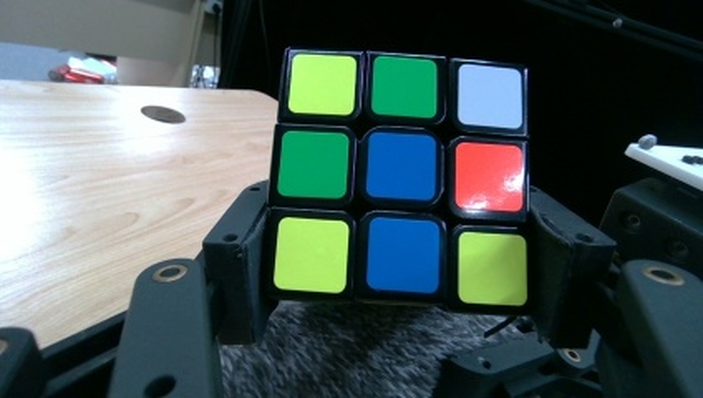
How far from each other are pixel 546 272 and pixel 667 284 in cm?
2.1

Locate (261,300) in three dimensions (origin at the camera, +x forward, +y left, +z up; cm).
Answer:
(8.3, 2.1, -2.3)

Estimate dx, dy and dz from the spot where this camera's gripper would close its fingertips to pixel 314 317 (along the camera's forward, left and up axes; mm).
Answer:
(121, 34, -70)

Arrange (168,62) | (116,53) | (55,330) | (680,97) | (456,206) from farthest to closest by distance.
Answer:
(168,62)
(116,53)
(680,97)
(55,330)
(456,206)

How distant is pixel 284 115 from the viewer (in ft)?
0.298

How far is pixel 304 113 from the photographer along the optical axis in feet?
0.297

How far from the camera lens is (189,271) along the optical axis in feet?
0.233

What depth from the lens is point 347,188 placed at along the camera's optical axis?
0.290 feet

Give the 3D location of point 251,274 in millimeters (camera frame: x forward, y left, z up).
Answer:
(76, 21, -16)

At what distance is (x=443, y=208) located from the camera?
89 millimetres

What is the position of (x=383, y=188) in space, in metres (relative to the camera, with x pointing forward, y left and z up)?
(0.088, -0.008, 0.003)

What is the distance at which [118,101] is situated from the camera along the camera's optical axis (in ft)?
1.351

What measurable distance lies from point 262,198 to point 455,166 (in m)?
0.050

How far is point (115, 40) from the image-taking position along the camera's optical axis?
1.444m

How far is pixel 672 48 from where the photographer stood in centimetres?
81.5

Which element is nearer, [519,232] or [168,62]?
[519,232]

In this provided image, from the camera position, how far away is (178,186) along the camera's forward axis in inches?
12.56

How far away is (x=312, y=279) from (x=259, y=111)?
52.6 centimetres

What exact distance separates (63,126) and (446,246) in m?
0.383

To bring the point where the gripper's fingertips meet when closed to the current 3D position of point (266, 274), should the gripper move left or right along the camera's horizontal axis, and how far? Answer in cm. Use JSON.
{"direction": "left", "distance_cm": 3.0}

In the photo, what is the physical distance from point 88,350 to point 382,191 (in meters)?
0.067

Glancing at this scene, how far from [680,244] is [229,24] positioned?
5.187ft

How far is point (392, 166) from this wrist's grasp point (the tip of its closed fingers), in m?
0.029

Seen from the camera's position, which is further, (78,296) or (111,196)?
(111,196)

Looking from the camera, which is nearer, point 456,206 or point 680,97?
point 456,206

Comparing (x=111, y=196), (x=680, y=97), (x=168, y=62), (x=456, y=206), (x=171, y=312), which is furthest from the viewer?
(x=168, y=62)

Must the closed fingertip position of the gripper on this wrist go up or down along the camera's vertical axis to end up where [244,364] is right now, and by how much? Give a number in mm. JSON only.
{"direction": "down", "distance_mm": 80}
